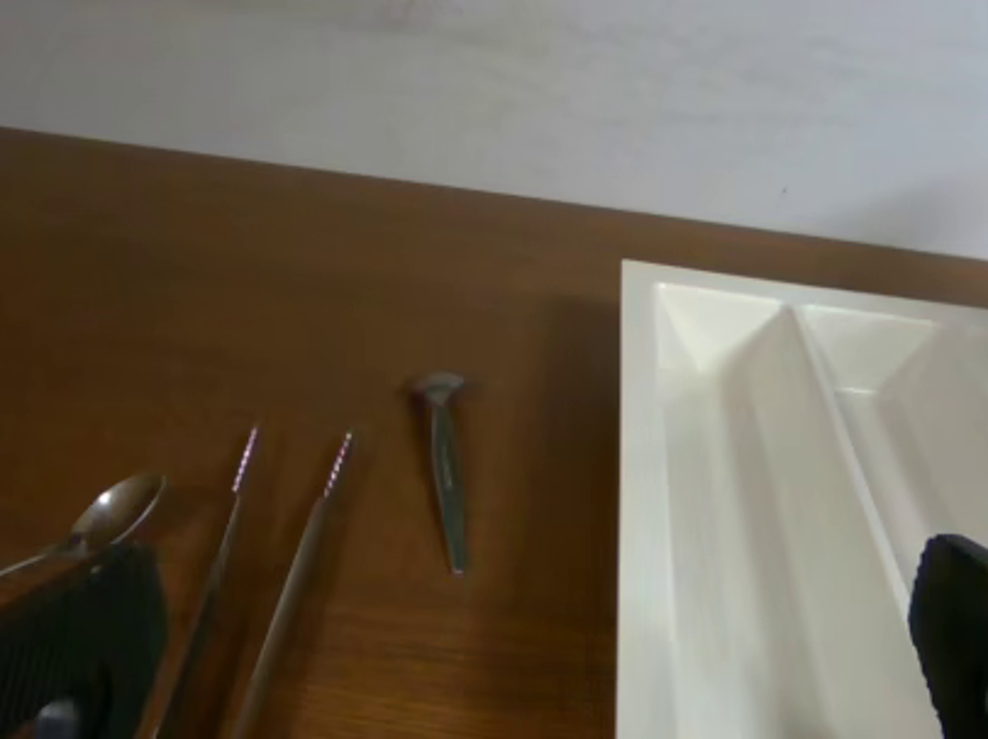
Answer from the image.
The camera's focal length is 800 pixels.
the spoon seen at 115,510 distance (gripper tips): 27 centimetres
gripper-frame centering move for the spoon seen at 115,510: left 17 centimetres and down 14 centimetres
